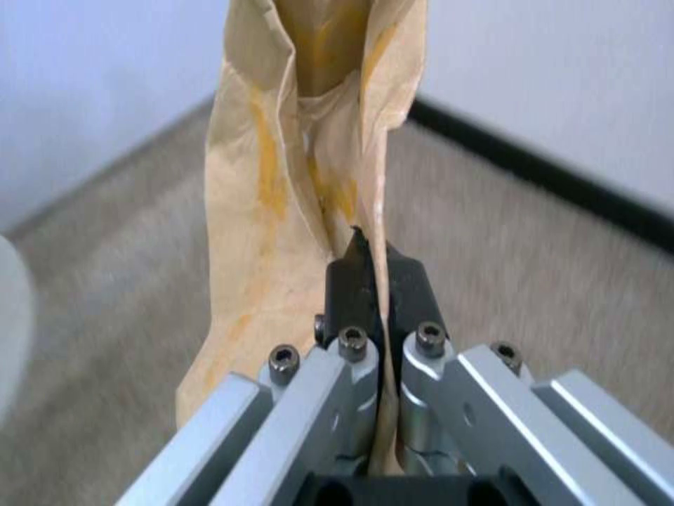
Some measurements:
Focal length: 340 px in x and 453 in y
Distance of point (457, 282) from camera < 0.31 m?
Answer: no
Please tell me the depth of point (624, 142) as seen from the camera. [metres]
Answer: 0.48 m
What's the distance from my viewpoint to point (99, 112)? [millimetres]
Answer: 628 mm
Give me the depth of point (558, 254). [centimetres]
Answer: 49 cm
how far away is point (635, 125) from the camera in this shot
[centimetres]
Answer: 47 cm
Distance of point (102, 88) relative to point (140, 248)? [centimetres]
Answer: 26 cm
